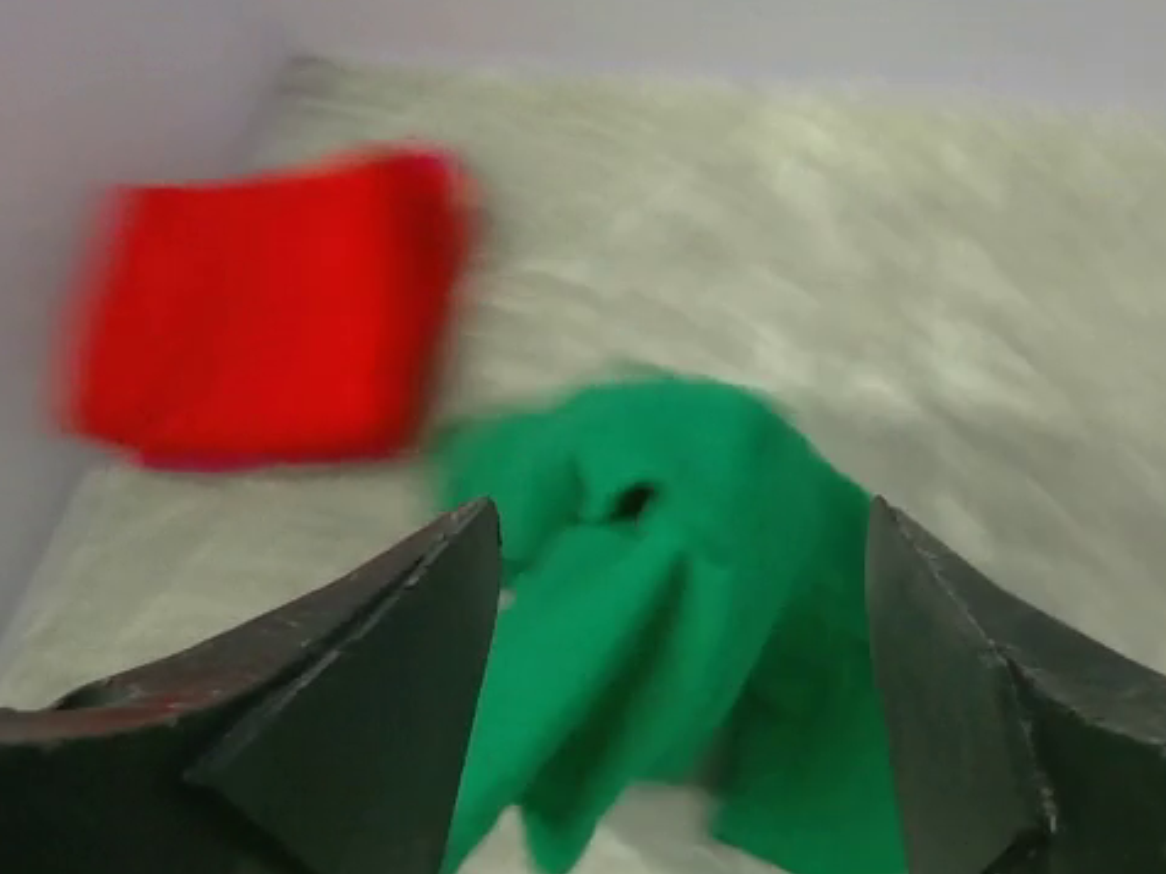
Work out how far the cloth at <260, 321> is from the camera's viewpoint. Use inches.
24.4 inches, roughly.
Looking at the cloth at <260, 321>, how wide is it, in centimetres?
Looks like 24.6 centimetres.
